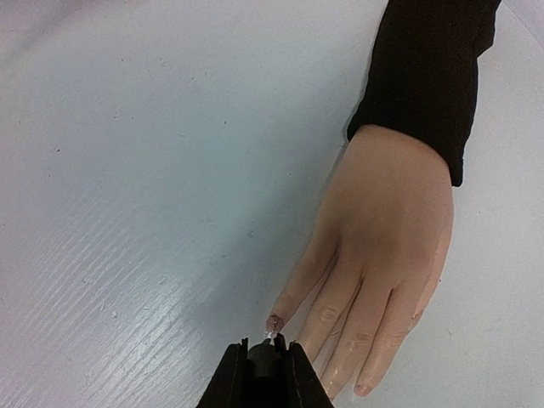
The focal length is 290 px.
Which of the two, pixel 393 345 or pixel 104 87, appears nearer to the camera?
pixel 393 345

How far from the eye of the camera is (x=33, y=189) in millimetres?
145

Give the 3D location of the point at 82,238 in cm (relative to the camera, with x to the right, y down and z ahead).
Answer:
(-10.5, 1.9, 14.6)

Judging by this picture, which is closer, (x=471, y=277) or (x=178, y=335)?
(x=178, y=335)

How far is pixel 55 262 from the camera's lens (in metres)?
0.141

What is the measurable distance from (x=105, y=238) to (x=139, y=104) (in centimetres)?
8.2

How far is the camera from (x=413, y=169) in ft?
0.441

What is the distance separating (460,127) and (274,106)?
0.117 metres

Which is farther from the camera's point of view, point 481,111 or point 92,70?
point 481,111

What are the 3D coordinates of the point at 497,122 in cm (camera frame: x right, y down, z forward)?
(20.5, -7.2, 19.5)

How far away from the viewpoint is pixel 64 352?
0.133 metres

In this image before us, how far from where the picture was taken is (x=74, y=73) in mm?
159

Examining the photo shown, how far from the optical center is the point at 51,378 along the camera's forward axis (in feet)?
0.420

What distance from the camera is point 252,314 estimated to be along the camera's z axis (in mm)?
151

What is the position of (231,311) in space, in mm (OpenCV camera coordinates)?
(-18, 57, 150)

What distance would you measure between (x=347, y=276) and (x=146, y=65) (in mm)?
174

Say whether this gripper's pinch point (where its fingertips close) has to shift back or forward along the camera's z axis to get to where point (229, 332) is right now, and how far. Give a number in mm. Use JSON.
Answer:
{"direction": "forward", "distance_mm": 54}

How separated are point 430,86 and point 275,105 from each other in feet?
0.308

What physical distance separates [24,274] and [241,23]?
0.221 m

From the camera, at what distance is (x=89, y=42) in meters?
0.164

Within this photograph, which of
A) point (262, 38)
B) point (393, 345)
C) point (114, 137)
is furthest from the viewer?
point (262, 38)

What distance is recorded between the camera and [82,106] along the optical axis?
157mm

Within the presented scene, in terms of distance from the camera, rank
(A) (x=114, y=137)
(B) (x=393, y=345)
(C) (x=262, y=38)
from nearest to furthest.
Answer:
(B) (x=393, y=345) → (A) (x=114, y=137) → (C) (x=262, y=38)

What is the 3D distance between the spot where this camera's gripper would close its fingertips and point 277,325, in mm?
44

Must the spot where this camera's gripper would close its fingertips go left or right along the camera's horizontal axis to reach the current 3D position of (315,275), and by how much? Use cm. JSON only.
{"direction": "right", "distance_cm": 2.2}

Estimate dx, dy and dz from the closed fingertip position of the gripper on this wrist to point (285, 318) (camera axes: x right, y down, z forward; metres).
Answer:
(0.007, 0.005, 0.045)

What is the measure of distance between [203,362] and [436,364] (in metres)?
0.155
